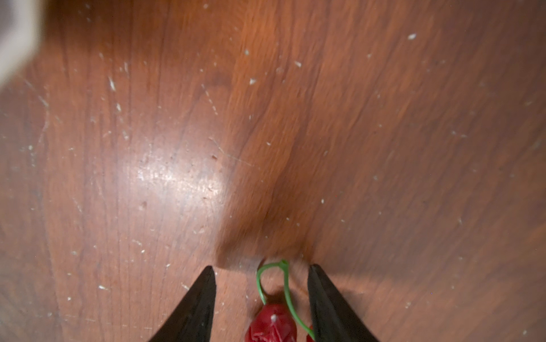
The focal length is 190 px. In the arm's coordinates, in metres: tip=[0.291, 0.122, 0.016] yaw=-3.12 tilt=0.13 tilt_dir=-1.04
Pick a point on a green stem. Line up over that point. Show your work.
Green stem: at (283, 264)
Spot straight below the gripper: (261, 264)
Gap right in the image ≈ 0.011 m
Gap up in the image ≈ 0.002 m
Image right, in the arm's axes = (cos(yaw), sin(yaw)) = (cos(-3.12), sin(-3.12)) = (-1.000, -0.022)
Image up, in the arm's axes = (-sin(yaw), cos(yaw)) = (0.022, -1.000)
Move = gap right * image right + gap up * image up = 0.011 * (-1.000, -0.022) + 0.002 * (0.022, -1.000) = (-0.011, -0.002) m
Target = tip + move = (0.291, 0.122) + (-0.011, -0.002) = (0.280, 0.120) m
Length of the move = sqrt((-0.011)^2 + (-0.002)^2) = 0.011 m
Already lined up (within 0.02 m)? 0.011 < 0.02, so yes
